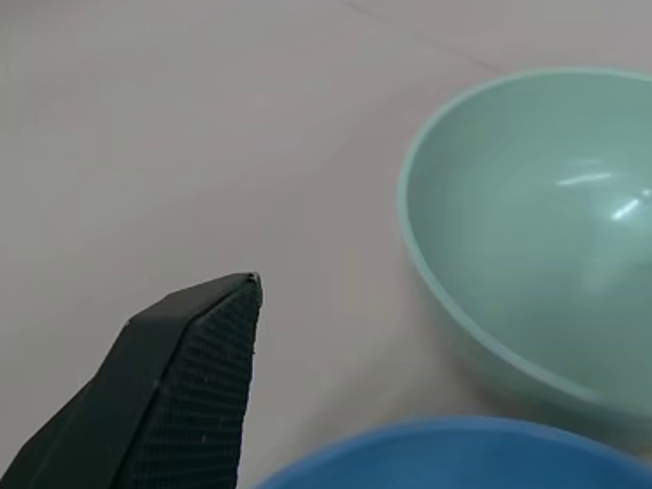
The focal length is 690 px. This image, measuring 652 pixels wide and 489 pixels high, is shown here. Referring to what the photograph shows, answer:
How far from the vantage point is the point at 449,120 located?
214 millimetres

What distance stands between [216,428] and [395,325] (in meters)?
0.152

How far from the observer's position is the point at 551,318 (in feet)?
0.744

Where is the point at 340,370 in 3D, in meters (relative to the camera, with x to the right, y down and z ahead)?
(0.005, 0.040, 0.224)

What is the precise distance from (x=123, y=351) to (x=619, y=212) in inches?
8.32

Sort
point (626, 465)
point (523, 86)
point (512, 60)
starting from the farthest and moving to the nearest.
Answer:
point (512, 60)
point (523, 86)
point (626, 465)

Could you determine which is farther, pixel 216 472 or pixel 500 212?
pixel 500 212

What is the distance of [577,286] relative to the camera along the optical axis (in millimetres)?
233

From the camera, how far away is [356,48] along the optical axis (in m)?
0.343

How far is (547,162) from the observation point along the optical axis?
0.813 ft

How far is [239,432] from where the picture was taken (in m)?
0.094

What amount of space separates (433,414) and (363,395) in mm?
23

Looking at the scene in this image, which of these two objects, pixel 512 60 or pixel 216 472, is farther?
pixel 512 60

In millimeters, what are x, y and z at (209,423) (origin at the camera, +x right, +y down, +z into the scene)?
(-13, 20, 82)

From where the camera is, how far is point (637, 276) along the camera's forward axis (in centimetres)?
22.9

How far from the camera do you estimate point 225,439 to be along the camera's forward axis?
0.288 ft

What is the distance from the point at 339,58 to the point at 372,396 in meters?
0.184

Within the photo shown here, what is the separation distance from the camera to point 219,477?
0.085m

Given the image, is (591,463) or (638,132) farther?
(638,132)

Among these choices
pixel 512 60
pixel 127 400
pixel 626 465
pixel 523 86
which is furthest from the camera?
pixel 512 60

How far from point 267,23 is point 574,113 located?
184mm

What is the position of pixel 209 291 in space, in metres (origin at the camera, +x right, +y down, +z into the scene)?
(-0.015, 0.006, 0.095)
